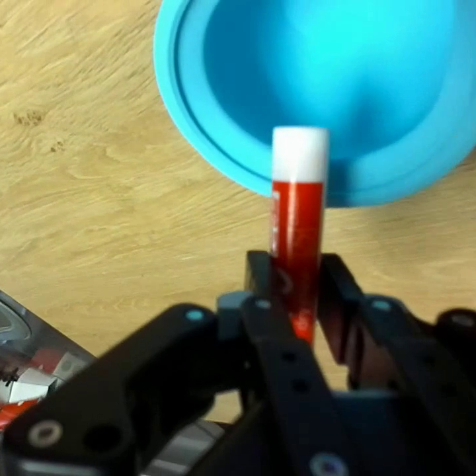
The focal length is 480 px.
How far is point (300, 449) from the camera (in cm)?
7.1
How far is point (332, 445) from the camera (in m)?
0.072
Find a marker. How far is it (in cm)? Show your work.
Pixel: (299, 217)
Edges: (271, 234), (321, 235)
Apparent size = √((321 - 271)² + (235 - 234)²) = 50 px
Physical size ≈ 1.6 cm
Depth = focal length · physical size / apparent size = 480 · 1.6 / 50 = 15.4 cm
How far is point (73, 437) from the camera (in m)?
0.082
